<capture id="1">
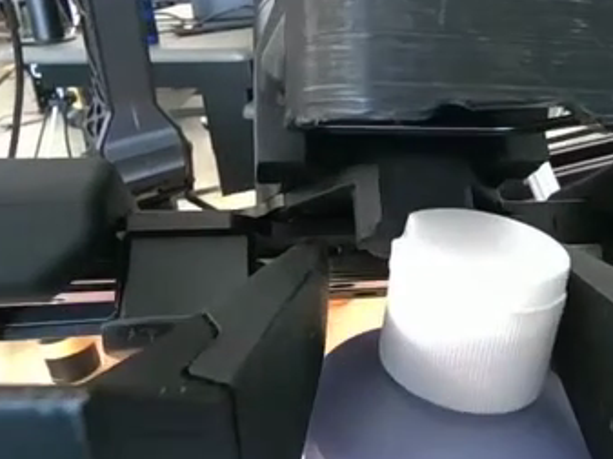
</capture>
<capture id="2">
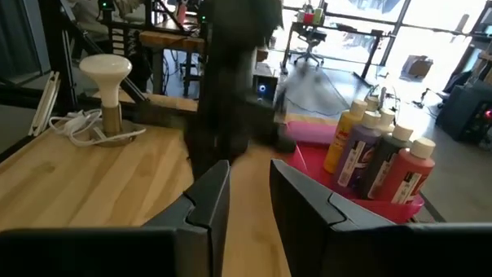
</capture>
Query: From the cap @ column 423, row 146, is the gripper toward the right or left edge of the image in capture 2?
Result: left
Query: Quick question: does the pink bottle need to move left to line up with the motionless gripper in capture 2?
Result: yes
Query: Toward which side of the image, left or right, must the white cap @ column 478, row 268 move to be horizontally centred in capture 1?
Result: left
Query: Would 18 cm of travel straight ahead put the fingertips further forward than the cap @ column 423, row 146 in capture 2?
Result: no
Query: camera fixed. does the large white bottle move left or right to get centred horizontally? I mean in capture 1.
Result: left
